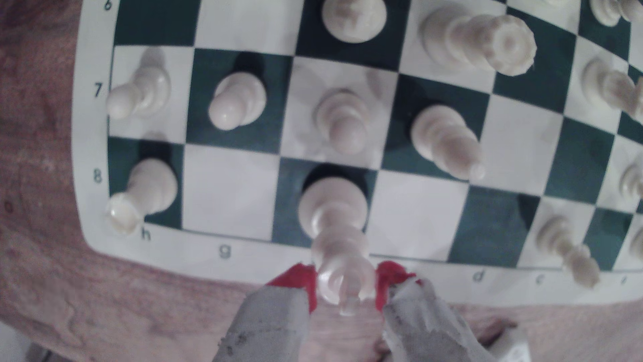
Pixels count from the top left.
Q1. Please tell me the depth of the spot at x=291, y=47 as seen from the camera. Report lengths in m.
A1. 0.139 m.

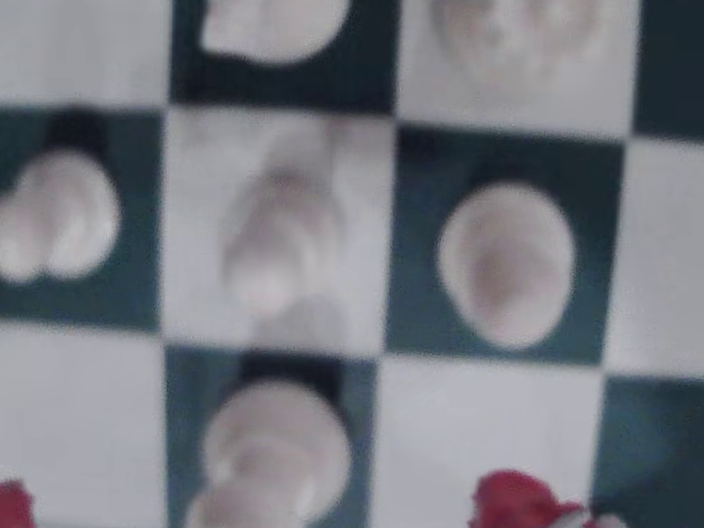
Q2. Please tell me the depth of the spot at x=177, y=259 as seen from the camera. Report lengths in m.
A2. 0.186 m.

